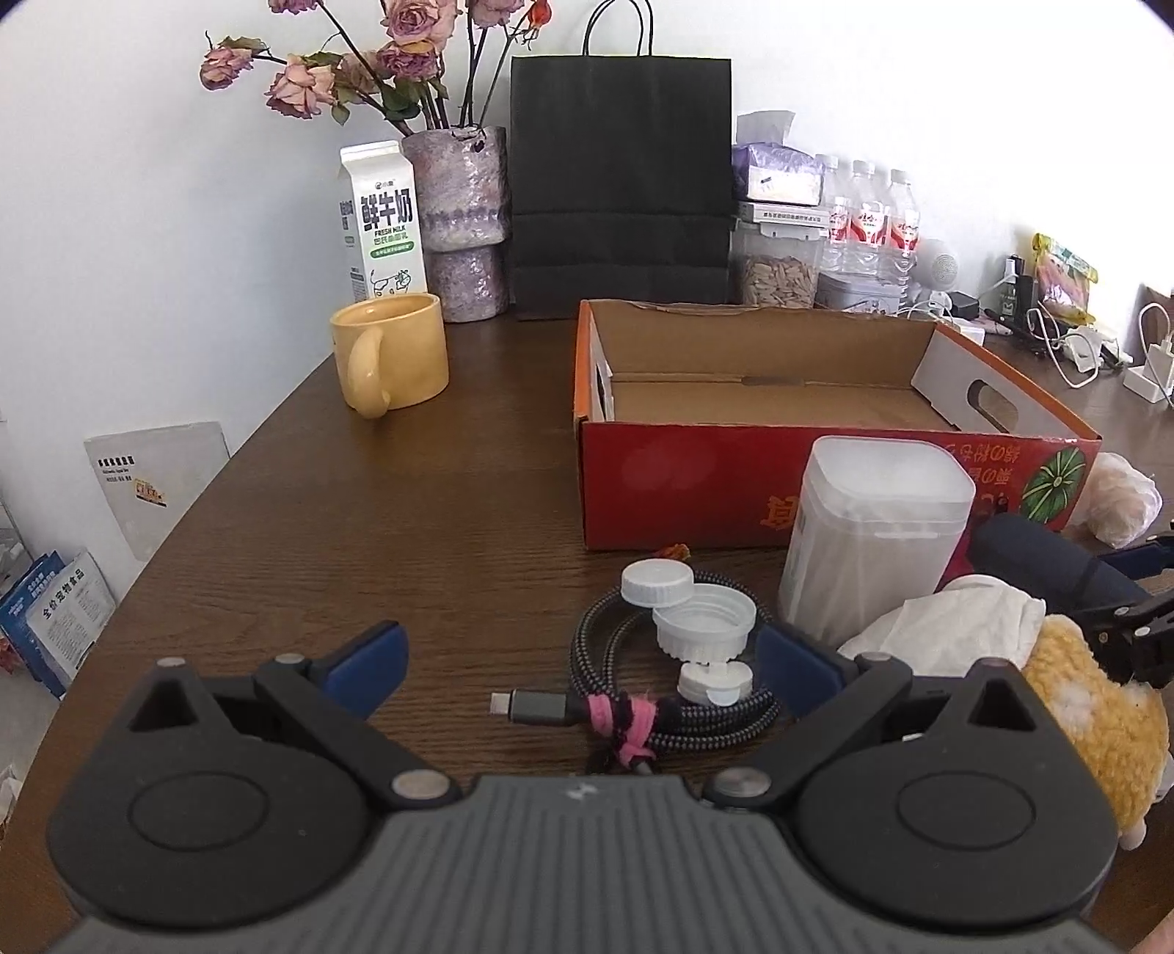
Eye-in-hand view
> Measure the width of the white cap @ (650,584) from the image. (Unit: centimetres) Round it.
approx. 3 centimetres
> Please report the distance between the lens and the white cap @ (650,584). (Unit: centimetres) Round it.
approx. 21 centimetres
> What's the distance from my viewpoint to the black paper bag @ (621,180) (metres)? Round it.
approx. 0.55 metres
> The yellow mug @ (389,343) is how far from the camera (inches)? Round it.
approx. 15 inches
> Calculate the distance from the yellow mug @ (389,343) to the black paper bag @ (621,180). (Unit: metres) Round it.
approx. 0.34 metres
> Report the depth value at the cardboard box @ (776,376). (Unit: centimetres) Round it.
approx. 45 centimetres
